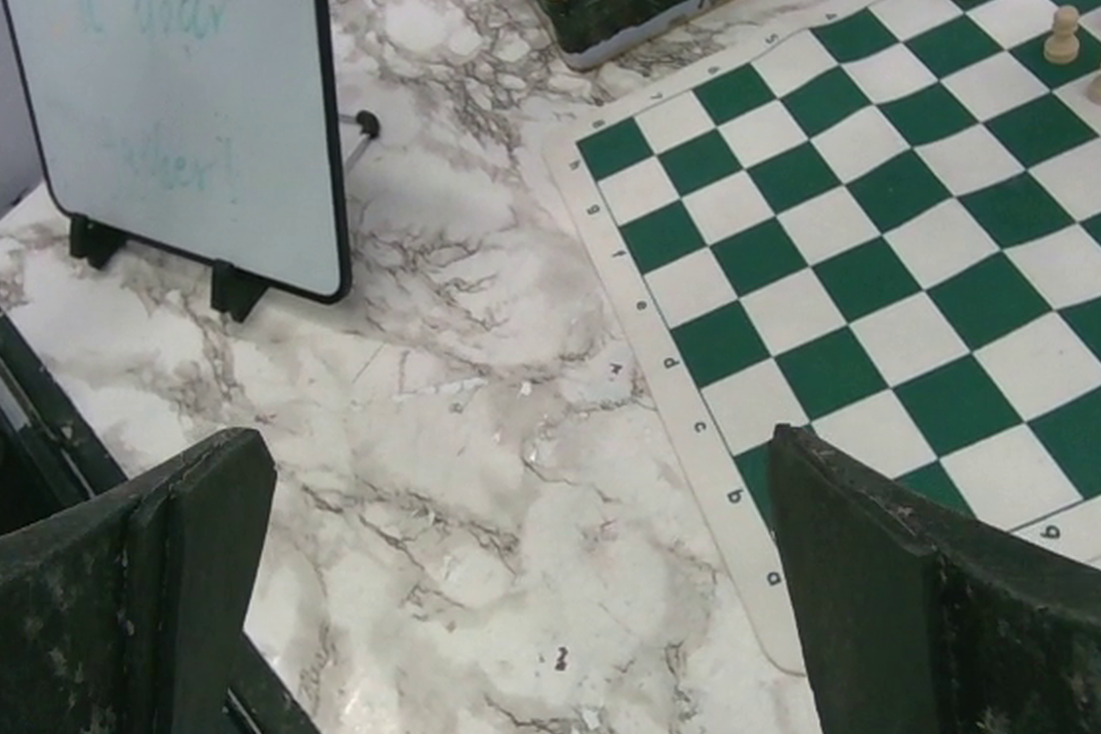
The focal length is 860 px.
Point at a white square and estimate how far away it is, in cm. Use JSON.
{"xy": [1041, 365], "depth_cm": 35.0}
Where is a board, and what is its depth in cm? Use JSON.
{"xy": [919, 266], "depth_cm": 39.2}
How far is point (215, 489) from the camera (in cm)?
12.3
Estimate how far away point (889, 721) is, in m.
0.096
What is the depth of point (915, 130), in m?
0.432
